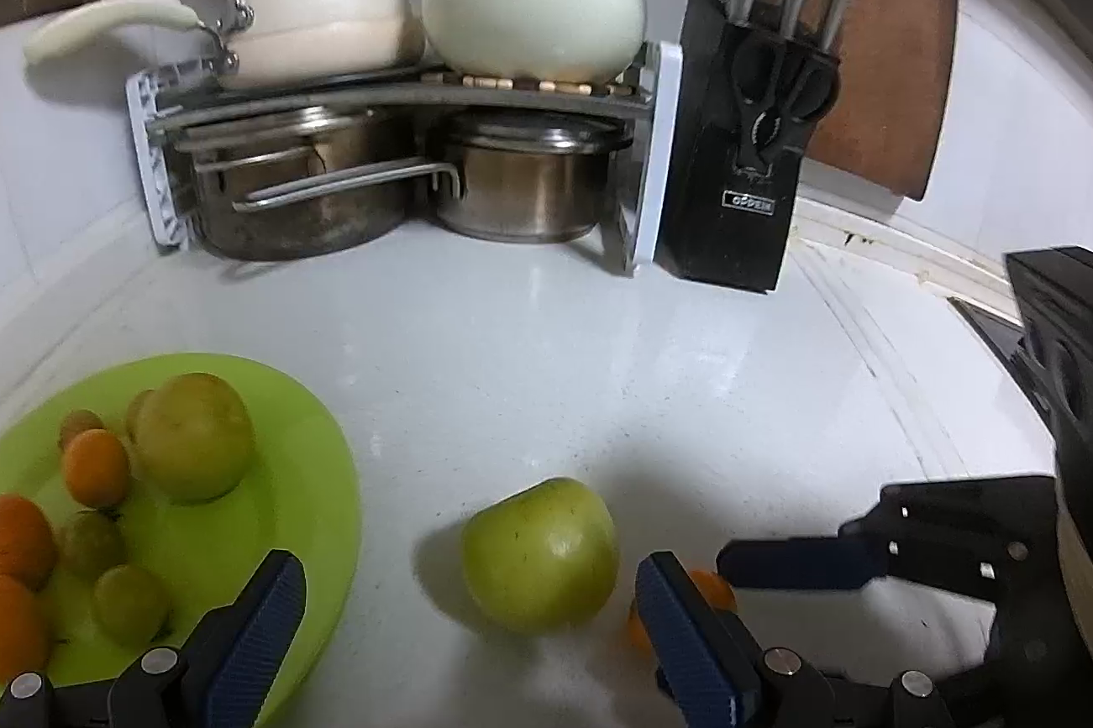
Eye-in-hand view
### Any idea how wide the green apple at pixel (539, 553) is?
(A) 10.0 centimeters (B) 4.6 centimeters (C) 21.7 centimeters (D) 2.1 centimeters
B

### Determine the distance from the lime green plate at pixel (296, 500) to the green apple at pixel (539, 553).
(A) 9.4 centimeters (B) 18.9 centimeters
A

